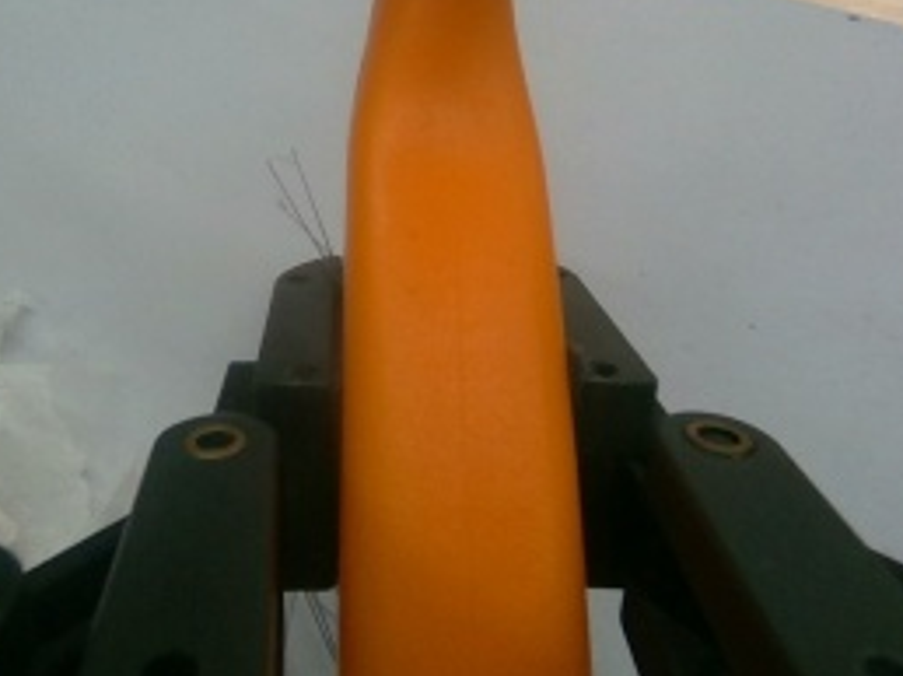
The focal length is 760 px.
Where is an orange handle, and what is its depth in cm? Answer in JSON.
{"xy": [463, 562], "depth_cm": 6.8}
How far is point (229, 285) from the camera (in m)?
0.19
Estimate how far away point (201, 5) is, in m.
0.26
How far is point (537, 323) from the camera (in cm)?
7.9
